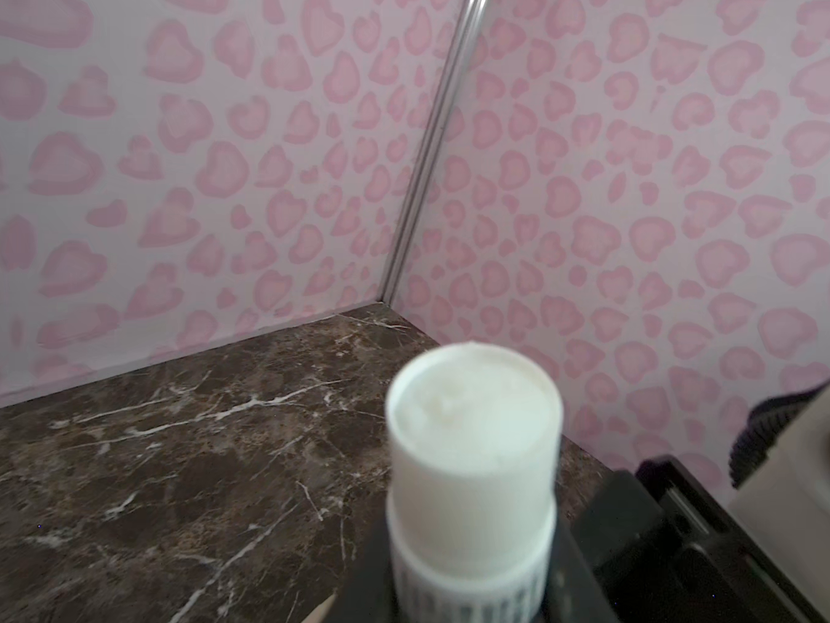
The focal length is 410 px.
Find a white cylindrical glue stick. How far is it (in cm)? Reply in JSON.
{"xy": [475, 407], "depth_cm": 5.5}
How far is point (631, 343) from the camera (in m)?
0.733
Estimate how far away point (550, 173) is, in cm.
77.5
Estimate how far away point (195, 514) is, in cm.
40.4
